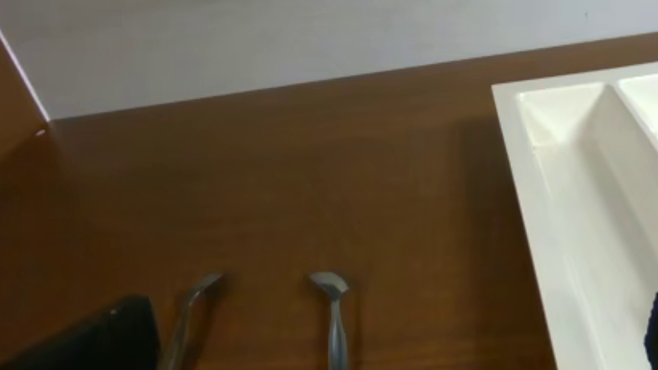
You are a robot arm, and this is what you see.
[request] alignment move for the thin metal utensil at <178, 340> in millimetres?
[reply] 139 mm left, then 179 mm down.
